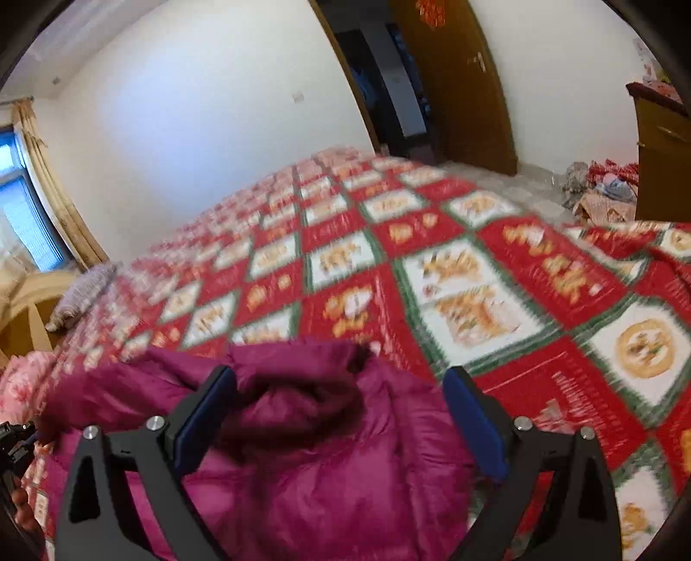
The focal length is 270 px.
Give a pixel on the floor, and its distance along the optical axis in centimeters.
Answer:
[541,196], 125.5 centimeters

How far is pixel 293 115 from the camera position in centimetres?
172.2

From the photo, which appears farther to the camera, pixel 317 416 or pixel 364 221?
pixel 364 221

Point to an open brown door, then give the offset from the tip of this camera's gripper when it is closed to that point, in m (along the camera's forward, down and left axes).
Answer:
(454,82), offset (1.392, -1.819, -0.933)

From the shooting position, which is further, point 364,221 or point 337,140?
point 337,140

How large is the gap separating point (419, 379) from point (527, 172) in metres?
2.146

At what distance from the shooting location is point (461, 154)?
2086 mm

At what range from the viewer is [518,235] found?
21.6 cm

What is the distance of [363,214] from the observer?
375 mm

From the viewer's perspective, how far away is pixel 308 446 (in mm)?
137

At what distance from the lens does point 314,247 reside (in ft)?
1.165

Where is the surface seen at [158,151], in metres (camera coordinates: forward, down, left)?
(1.546, -1.190, 1.506)

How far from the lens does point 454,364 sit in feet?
0.503

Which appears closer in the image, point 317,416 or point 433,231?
point 317,416

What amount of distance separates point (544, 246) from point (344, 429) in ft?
0.751

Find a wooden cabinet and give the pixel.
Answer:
(660,159)

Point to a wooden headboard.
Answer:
(26, 311)

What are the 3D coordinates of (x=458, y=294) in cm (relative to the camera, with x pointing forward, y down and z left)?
(19.5, -0.1, -9.1)

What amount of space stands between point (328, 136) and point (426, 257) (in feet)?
6.803

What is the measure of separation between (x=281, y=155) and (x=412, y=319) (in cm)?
210.9

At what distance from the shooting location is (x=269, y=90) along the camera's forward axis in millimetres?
1559
